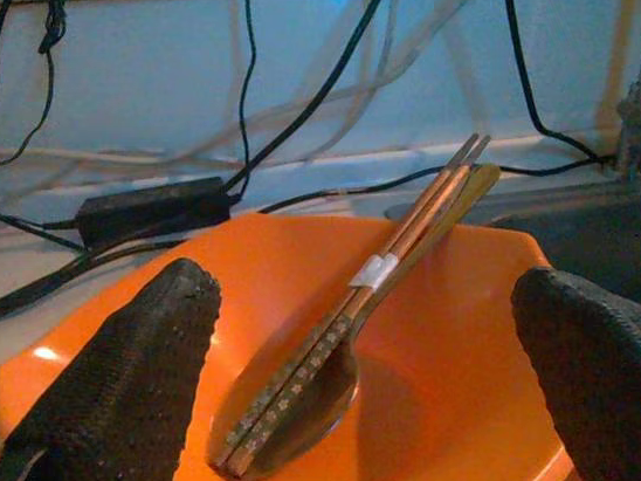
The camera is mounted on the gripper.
In the depth comparison of the surface at 204,297 and the spoon at pixel 311,398, the closer one is the surface at 204,297.
The range from the camera to the surface at 319,27 is 424 mm.
The z-distance from the camera to the surface at 290,48 is 427 mm.
Seen from the camera, the surface at 215,452 lies at a depth of 179 mm.
The real-world distance between the surface at 290,48 and the spoon at pixel 311,398 is approximately 337 mm.
